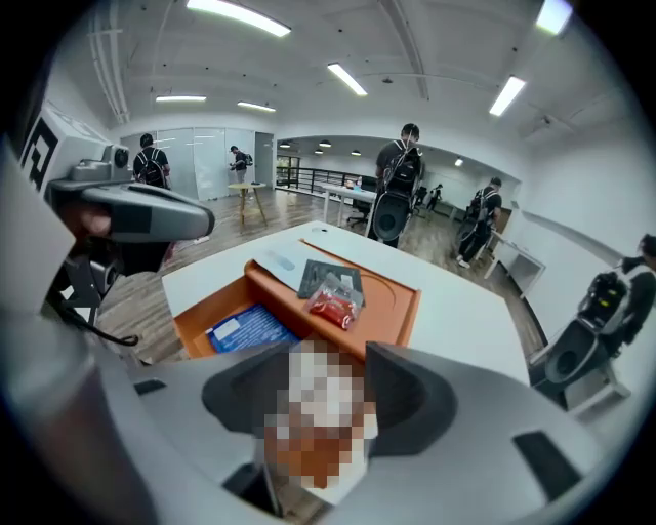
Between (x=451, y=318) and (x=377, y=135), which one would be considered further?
(x=377, y=135)

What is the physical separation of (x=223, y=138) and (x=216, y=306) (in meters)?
5.878

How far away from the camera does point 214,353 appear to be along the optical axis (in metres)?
0.165

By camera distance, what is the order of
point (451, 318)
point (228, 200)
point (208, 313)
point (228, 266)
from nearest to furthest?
point (208, 313), point (451, 318), point (228, 266), point (228, 200)

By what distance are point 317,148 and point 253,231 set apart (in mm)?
4263

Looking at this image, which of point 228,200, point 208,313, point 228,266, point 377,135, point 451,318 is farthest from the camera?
point 228,200

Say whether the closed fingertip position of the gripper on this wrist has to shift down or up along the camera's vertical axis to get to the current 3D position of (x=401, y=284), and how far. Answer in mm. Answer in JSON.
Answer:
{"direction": "up", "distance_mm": 24}

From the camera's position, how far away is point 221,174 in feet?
12.489

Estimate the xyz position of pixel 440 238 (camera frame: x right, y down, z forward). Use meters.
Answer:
(2.675, -0.680, 3.275)

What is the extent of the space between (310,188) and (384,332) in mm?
5684

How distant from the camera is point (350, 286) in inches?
8.60

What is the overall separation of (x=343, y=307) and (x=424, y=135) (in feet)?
15.278

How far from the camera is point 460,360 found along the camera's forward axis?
19.2 centimetres

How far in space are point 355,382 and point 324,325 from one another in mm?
89

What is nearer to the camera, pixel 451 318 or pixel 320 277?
pixel 320 277

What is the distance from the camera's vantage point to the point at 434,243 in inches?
115.21

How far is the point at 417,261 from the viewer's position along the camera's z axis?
1.527 feet

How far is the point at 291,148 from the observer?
192.91 inches

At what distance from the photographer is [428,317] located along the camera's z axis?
0.276 metres

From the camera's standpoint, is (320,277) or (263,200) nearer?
(320,277)

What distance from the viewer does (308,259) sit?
0.248m

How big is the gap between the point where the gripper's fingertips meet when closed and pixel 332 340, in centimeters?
5.6

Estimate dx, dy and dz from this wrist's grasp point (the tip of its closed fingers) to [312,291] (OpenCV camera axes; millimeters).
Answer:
(-16, -20, 93)

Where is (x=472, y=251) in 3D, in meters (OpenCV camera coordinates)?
(2.443, -0.253, 2.112)

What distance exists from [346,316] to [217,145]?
5.888 m

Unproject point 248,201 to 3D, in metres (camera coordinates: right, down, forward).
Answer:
(-2.122, -1.692, 3.597)

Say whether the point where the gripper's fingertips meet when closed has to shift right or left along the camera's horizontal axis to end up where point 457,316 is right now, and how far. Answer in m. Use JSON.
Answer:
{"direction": "right", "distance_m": 0.293}
